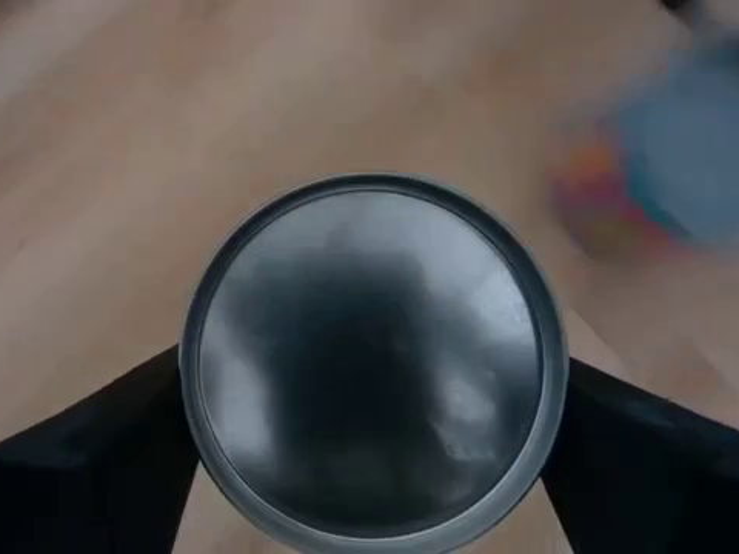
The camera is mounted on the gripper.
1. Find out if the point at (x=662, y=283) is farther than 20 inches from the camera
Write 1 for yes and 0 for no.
0
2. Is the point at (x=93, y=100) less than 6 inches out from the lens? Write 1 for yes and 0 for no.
0
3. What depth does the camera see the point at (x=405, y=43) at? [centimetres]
20.6 centimetres.
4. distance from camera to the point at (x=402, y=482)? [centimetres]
Its depth is about 7.8 centimetres.
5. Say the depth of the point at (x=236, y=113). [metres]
The depth is 0.199 metres.
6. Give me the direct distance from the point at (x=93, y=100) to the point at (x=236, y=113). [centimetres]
Somewhere around 5.9 centimetres.
